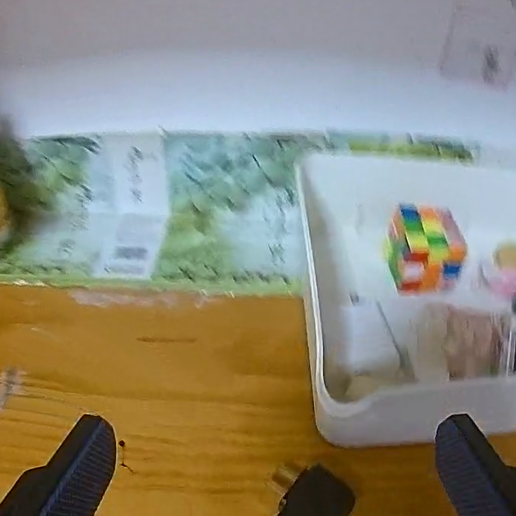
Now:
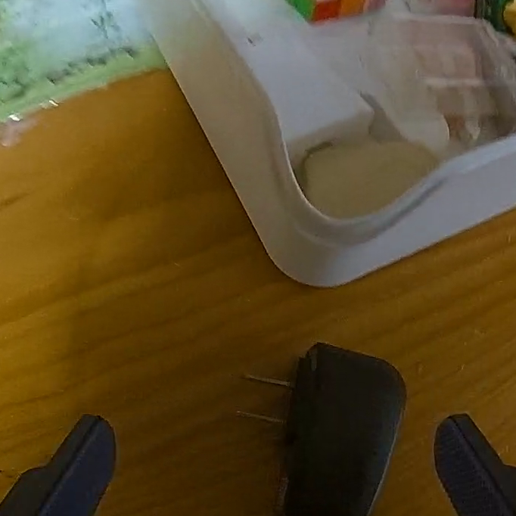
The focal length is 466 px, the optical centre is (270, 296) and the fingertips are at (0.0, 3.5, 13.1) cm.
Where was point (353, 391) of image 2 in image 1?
[322, 492]
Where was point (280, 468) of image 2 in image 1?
out of view
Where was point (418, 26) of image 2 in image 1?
[460, 310]
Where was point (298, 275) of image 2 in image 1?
[324, 433]
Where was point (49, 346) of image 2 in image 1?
[182, 420]
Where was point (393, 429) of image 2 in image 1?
out of view
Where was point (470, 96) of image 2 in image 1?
[472, 362]
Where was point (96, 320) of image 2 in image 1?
[214, 418]
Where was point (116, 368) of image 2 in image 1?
[215, 444]
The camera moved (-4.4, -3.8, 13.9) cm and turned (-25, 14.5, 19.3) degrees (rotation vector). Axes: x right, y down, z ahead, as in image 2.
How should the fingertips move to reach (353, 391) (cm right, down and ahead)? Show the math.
In image 1: (322, 492)
Lens distortion: too large to triangulate
Estimated depth ~ 14.1 cm
Right of the camera ~ 2.6 cm
Down from the camera ~ 3.0 cm
From the fingertips = (right, down, depth) - fingertips = (2.6, 3.0, 14.1) - (0.0, 3.5, 13.1) = (2.6, -0.5, 1.0) cm
Would closing now pinch that exact spot? maybe
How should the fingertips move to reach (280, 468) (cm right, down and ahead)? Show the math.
In image 1: out of view, so can't triangulate
Estimated depth ~ 15.4 cm
Right of the camera ~ 0.3 cm
Down from the camera ~ 6.0 cm
From the fingertips = (right, down, depth) - fingertips = (0.3, 6.0, 15.4) - (0.0, 3.5, 13.1) = (0.3, 2.5, 2.3) cm
Would closing now pinch that exact spot? no
